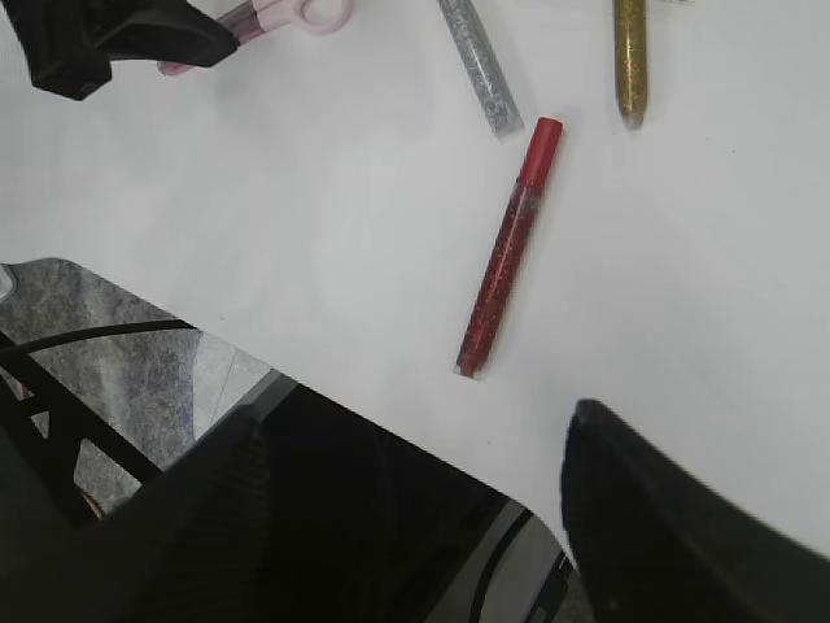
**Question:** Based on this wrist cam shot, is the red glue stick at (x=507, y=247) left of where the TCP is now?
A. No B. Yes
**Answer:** A.

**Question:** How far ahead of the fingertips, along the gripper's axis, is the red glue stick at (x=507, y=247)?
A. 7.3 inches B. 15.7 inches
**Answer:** A.

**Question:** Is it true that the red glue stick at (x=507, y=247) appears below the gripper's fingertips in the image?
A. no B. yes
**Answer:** A.

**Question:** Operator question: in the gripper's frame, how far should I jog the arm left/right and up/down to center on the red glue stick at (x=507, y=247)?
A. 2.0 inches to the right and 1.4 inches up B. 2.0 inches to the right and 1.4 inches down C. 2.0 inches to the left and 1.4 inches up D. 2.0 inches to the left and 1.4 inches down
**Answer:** B.

